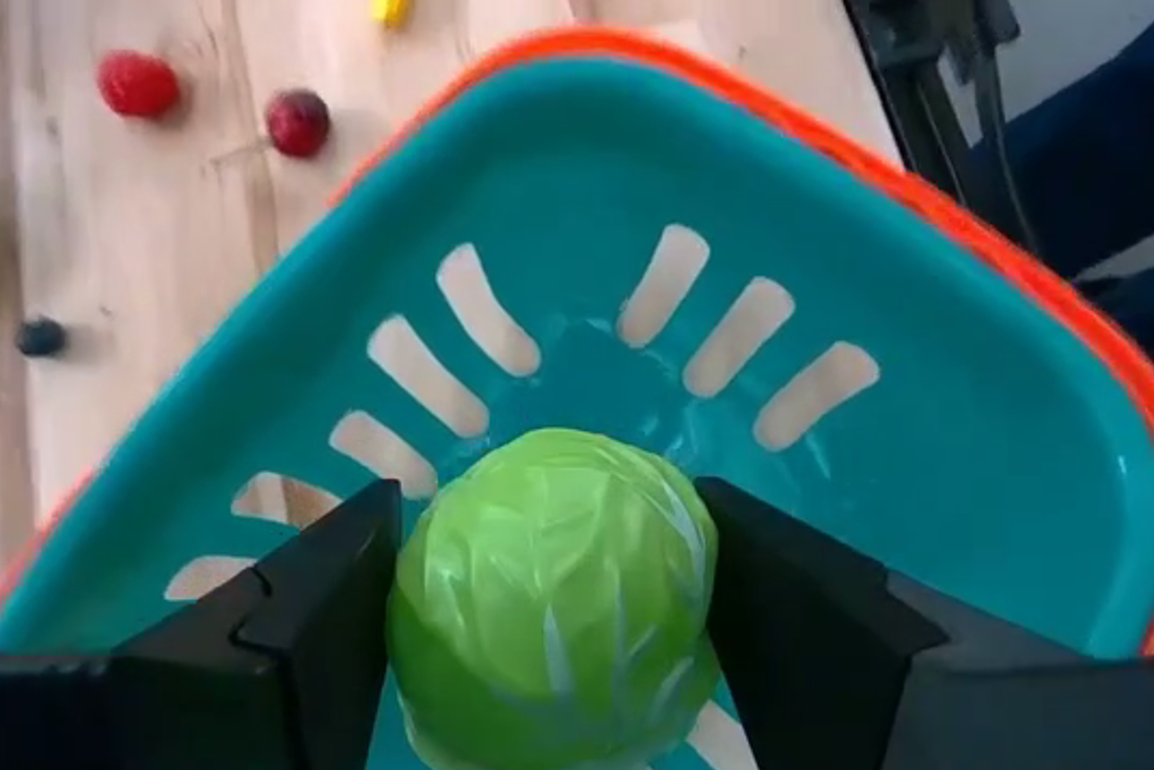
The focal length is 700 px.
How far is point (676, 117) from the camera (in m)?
0.153
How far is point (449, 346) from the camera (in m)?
0.217
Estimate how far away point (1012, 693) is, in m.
0.049
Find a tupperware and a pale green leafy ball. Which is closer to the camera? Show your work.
Tupperware: at (922, 497), depth ~ 18.0 cm
Pale green leafy ball: at (551, 594), depth ~ 7.8 cm
Compare the depths: 7.8 < 18.0
Answer: pale green leafy ball
